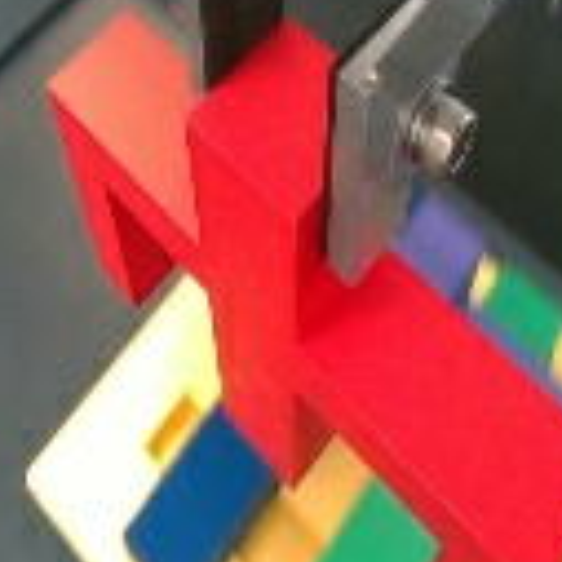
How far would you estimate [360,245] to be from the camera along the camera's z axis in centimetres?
13.5

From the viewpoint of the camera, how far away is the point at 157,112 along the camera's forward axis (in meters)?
0.190

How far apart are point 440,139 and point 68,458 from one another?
0.894 ft

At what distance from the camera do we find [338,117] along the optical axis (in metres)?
0.121

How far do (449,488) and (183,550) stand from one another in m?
0.176

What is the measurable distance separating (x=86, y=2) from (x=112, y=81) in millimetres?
377

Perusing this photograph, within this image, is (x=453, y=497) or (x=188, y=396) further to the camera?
(x=188, y=396)

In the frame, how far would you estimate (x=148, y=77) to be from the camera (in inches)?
7.71

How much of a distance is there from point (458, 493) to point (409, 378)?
0.071 feet

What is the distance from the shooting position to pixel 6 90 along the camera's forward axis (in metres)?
0.503

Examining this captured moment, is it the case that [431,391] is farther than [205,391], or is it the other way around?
[205,391]

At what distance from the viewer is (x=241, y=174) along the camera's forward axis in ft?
0.450

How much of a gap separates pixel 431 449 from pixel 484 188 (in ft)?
1.085

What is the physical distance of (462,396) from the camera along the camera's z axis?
15.2cm

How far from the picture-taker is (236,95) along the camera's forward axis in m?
0.146

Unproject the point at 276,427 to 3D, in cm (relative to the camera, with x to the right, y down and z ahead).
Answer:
(-0.1, 3.0, 18.9)

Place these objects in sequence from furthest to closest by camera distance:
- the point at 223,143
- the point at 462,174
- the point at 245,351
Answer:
1. the point at 462,174
2. the point at 245,351
3. the point at 223,143

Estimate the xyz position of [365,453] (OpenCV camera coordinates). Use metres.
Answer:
(0.019, 0.030, 0.158)

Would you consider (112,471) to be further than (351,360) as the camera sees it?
Yes

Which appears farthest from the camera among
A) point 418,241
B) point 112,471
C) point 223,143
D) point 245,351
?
point 112,471

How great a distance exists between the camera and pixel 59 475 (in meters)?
0.335

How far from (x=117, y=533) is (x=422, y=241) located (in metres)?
0.175

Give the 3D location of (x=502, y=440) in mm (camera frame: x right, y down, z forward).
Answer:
(47, 26, 148)
